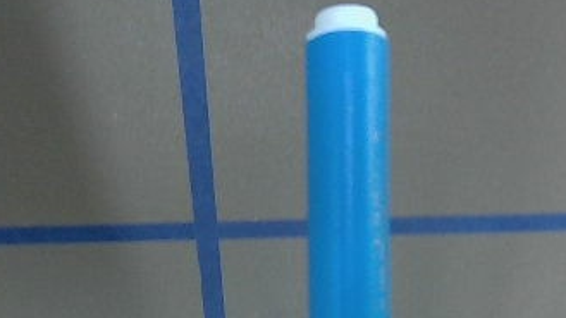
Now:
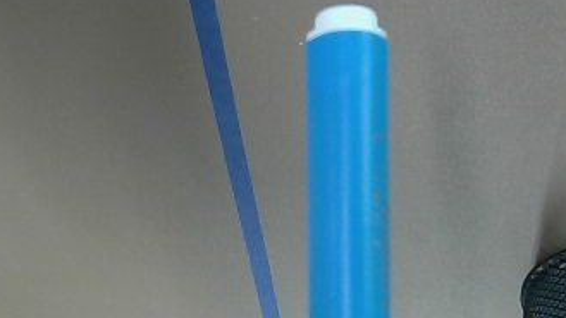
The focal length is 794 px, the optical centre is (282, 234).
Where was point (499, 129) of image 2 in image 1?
out of view
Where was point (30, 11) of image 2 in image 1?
out of view
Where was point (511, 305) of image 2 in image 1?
out of view
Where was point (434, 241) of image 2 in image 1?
out of view
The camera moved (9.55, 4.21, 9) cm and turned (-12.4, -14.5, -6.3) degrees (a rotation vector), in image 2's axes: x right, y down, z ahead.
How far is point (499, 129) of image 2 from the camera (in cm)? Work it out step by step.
Same point in image 1: out of view, so can't triangulate
Depth ≈ 30.5 cm
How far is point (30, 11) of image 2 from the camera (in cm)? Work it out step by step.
Same point in image 1: out of view, so can't triangulate
Depth ≈ 31.5 cm
